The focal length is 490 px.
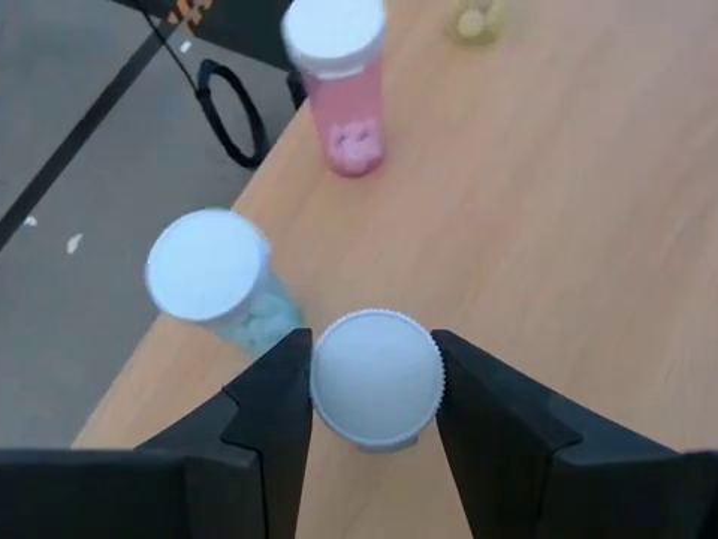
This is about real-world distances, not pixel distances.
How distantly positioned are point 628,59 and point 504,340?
4.70 inches

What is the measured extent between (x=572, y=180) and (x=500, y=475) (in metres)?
0.12

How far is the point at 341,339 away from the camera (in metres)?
0.09

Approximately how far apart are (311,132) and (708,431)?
6.22 inches

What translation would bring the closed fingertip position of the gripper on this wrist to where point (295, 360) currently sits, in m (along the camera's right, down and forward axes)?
(-0.015, -0.004, -0.023)

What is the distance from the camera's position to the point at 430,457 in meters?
0.14

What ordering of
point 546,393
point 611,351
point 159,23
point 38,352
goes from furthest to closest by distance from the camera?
1. point 159,23
2. point 38,352
3. point 611,351
4. point 546,393

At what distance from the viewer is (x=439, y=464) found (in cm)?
14.1

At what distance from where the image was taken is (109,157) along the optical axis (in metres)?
1.37

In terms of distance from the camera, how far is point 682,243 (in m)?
0.16

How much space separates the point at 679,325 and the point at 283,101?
1.37m

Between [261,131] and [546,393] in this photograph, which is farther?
[261,131]

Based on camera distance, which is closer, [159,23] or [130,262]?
[130,262]

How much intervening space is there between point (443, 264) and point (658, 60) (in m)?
0.11

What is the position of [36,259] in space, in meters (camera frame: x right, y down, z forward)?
(-0.893, -0.027, 1.278)

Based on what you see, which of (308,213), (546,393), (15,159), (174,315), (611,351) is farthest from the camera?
(15,159)

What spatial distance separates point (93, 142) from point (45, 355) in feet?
2.07

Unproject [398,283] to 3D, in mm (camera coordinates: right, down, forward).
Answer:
(13, 5, 162)

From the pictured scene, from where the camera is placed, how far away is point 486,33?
0.19 metres

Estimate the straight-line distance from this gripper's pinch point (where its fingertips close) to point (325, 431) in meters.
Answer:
0.05

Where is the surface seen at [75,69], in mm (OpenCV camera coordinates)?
(-912, -643, 1495)

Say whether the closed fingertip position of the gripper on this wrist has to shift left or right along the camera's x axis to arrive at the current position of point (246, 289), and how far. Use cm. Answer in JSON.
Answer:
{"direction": "left", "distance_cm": 2.7}

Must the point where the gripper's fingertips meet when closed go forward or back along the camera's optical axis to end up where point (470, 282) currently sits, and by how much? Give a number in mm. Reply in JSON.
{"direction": "forward", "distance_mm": 50}

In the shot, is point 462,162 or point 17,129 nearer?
point 462,162

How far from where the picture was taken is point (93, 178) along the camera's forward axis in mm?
1348

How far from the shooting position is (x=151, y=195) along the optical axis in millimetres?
1311

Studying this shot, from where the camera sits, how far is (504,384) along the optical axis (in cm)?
7.9
